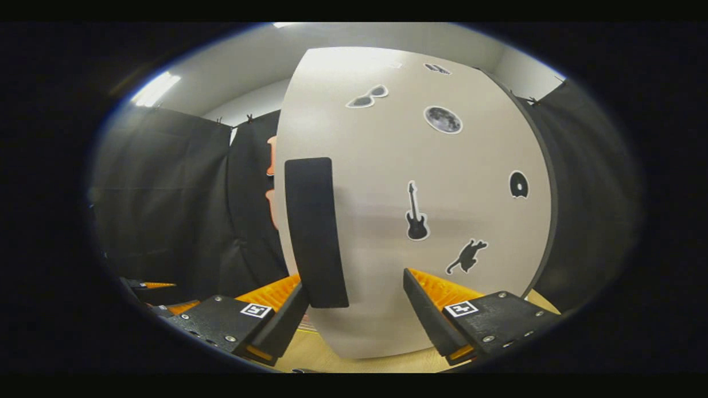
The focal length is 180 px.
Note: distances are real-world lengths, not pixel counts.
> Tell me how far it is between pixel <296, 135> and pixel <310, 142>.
0.018 m
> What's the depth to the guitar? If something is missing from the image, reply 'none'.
0.148 m
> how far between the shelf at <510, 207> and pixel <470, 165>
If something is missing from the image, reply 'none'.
none
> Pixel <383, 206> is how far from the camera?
0.149 m
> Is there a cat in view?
Yes
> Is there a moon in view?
Yes
